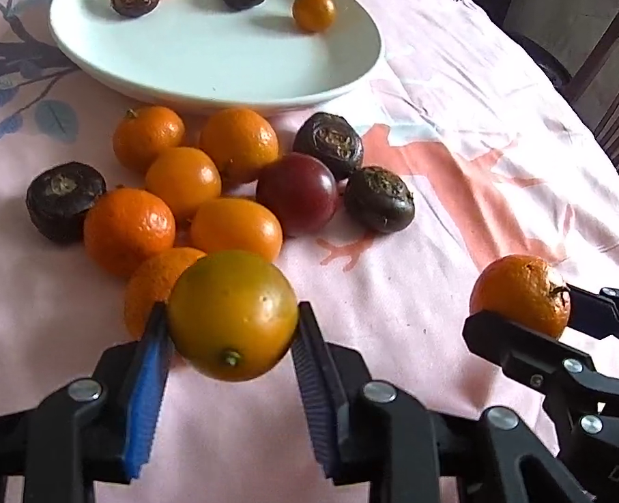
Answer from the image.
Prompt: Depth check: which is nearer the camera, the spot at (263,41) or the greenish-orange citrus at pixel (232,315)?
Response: Going with the greenish-orange citrus at pixel (232,315).

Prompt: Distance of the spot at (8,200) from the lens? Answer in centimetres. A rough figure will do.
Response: The spot at (8,200) sits about 17 centimetres away.

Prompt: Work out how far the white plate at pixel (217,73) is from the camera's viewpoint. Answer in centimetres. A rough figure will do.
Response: The depth is 26 centimetres.

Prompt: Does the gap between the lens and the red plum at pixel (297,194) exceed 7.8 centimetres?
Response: yes

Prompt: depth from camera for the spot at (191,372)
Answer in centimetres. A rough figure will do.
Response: It's about 16 centimetres away.

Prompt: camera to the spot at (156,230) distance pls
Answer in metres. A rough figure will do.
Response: Its depth is about 0.16 metres.

